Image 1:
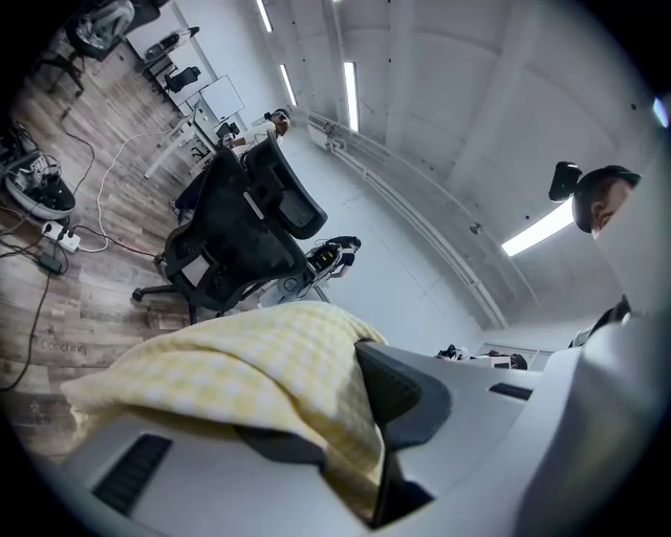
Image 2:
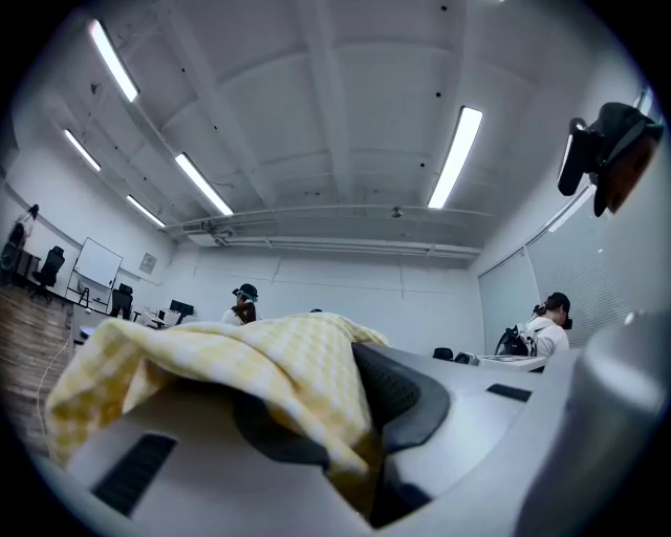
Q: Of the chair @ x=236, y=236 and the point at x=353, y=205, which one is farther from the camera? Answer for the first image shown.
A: the point at x=353, y=205
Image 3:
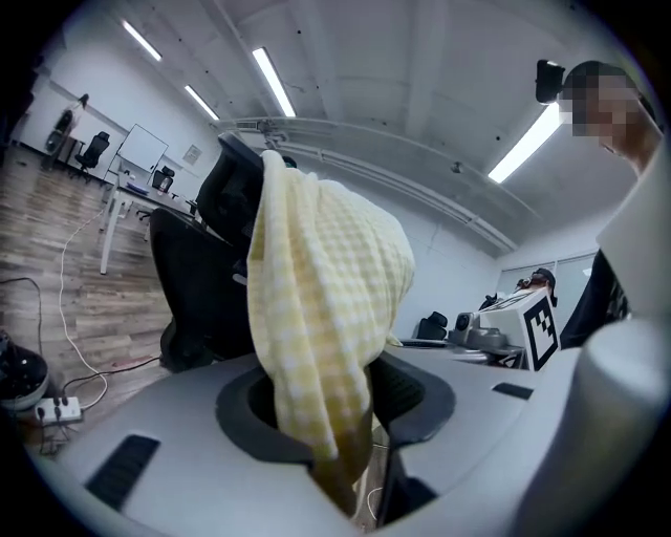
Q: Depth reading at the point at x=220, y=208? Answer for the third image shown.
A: roughly 0.19 m
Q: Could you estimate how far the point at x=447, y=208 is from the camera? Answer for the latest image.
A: roughly 2.13 m
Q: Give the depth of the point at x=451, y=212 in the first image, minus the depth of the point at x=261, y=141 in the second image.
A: 0.55 m
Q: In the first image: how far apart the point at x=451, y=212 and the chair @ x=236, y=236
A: roughly 3.36 m
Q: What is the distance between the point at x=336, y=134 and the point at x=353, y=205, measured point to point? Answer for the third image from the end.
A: roughly 2.06 m
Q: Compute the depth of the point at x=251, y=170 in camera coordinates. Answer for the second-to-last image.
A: roughly 2.28 m
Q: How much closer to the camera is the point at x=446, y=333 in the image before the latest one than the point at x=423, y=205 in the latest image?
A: 0.45 m
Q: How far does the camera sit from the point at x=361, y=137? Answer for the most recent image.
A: roughly 2.55 m
